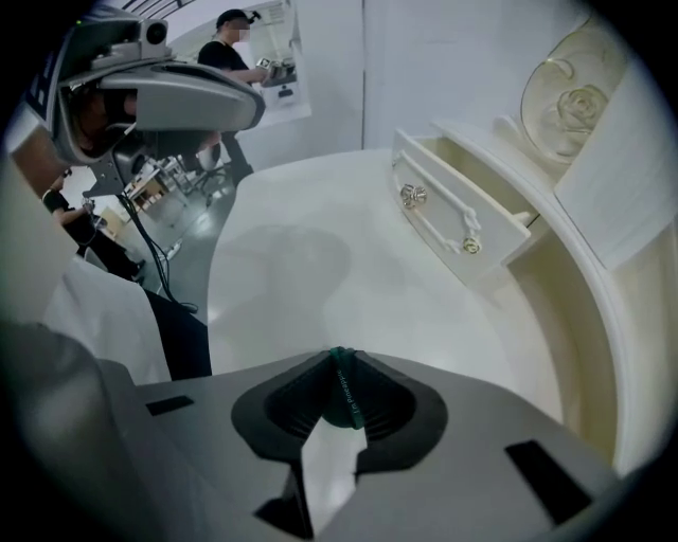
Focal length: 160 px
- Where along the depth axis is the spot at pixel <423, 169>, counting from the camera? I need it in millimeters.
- Looks like 118 mm.
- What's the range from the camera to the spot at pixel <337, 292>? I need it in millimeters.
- About 135 mm.
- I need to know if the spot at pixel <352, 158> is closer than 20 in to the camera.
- yes
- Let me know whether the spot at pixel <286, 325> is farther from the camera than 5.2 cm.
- yes
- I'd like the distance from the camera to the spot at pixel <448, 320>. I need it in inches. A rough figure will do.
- Looks like 5 in.
